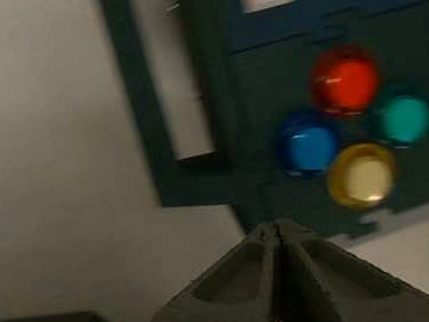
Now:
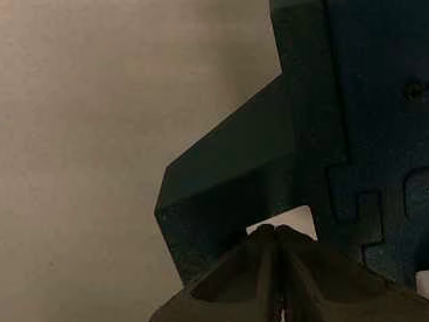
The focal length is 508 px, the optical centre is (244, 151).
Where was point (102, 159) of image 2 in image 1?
[31, 35]
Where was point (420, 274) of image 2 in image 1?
out of view
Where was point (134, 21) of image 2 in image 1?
out of view
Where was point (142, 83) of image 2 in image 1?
out of view
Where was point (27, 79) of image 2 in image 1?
out of view
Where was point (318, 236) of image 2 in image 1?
on the gripper
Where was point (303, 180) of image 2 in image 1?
out of view
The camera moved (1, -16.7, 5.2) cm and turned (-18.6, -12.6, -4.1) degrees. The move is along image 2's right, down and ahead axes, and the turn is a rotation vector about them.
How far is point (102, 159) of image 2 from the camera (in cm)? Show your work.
Match in image 1: (31, 35)
Lens distortion: small
Without the rotation = (31, 35) rotated by (18.6, 12.6, 4.1) degrees = (149, -158)
Disparity in y = -158 - 159 = -317 px
Pixels from centre = -158 - 151 = -309 px
Depth = (focal length * move down - pixels from centre * move ahead) / disparity = (508 * (-16.7) - (-309) * 5.2) / (-317) = (-8483.6 - (-1606.8)) / (-317) = -6876.8 / (-317) = 21.7 cm
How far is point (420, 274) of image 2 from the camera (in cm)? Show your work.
Match in image 1: out of view, so can't triangulate
Depth: about 12.1 cm
